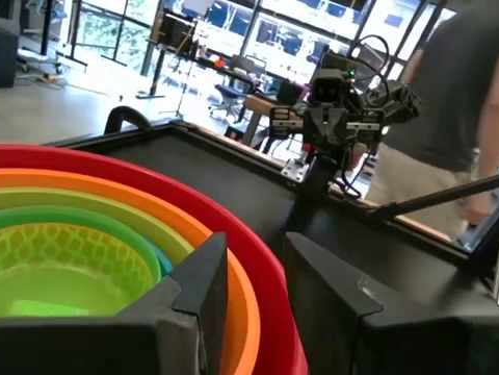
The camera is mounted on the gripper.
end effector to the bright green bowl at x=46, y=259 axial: 9.9 cm
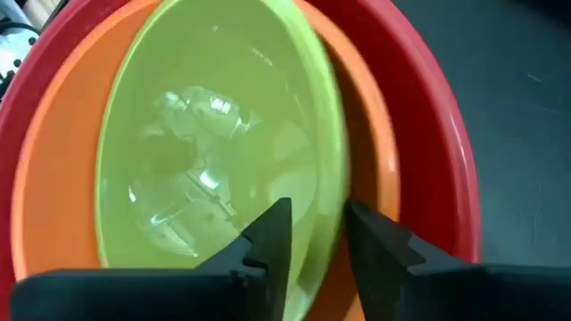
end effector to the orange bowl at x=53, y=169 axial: 7.3 cm
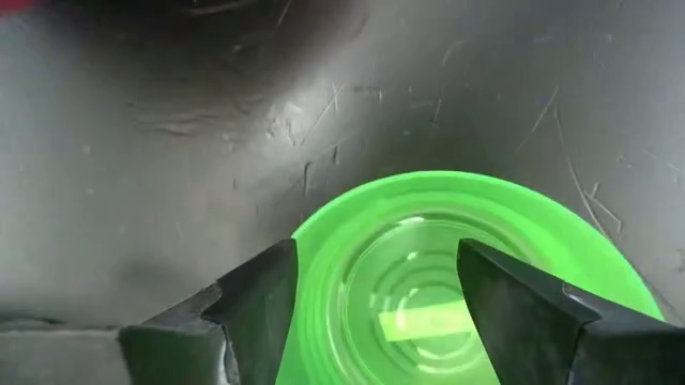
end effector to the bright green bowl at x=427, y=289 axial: 2.5 cm
